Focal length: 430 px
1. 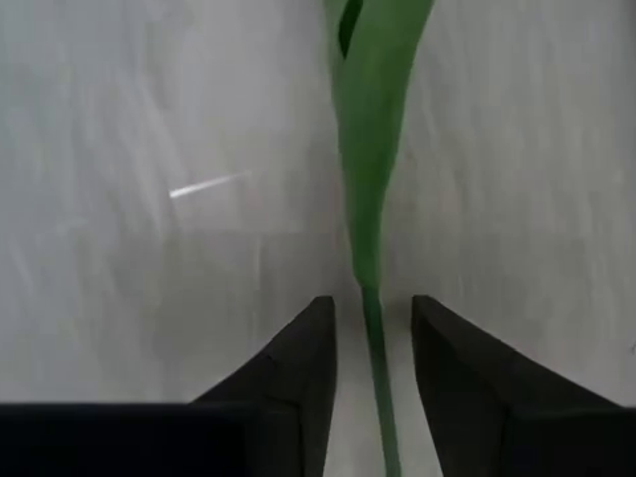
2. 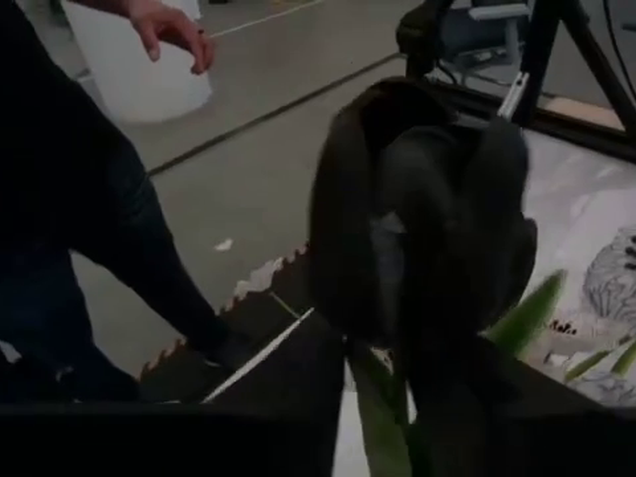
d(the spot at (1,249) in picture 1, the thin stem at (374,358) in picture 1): 10 centimetres
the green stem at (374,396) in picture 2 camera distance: 10 centimetres
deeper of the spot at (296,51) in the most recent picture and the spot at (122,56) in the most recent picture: the spot at (296,51) in the most recent picture
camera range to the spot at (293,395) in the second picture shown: 6 centimetres
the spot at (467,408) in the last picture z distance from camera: 7 centimetres
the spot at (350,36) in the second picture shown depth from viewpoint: 375 centimetres
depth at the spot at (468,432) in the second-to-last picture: 7 centimetres
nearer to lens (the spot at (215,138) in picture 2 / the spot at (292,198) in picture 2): the spot at (292,198) in picture 2
